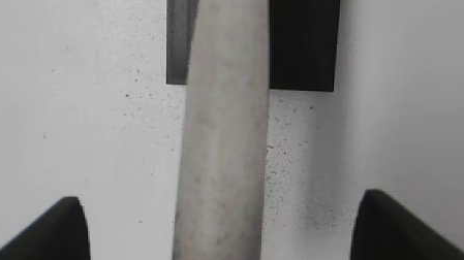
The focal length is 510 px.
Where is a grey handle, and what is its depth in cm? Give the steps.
Pixel: (220, 107)
Opposite edges: (182, 146), (265, 152)
Size in the image = √((265 − 182)² + (152 − 146)²) = 83 px
Real size ≈ 1.7 cm
Distance = focal length × real size ÷ size in the image = 510 × 1.7 ÷ 83 = 10.4 cm
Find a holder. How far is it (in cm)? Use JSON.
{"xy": [308, 4], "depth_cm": 22.5}
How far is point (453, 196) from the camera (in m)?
0.240
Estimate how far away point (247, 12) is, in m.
0.095
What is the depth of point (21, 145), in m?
0.255
